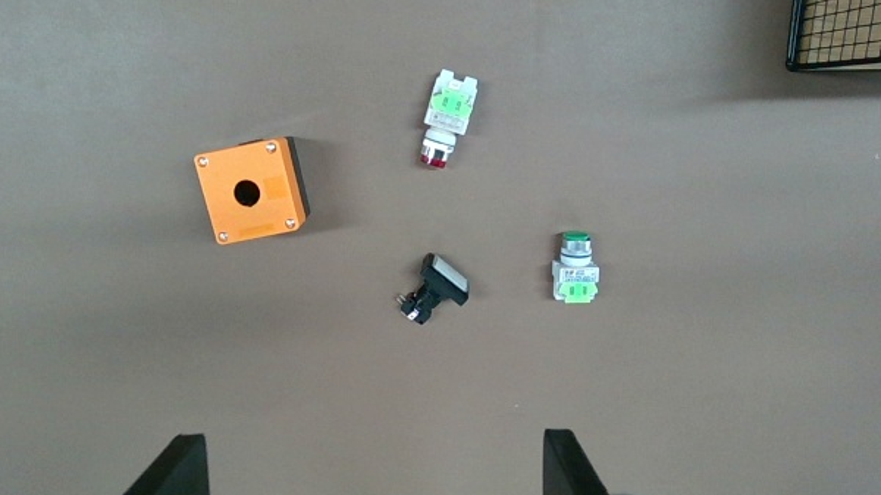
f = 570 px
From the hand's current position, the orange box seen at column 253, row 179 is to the left.
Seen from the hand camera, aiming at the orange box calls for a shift up.
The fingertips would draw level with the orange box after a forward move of 0.309 meters.
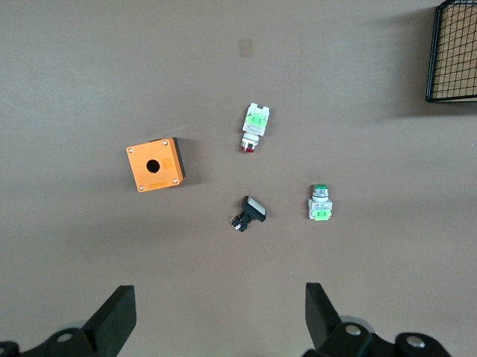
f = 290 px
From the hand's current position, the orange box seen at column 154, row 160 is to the left.
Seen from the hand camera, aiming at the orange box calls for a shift up.
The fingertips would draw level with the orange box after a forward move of 0.318 meters.
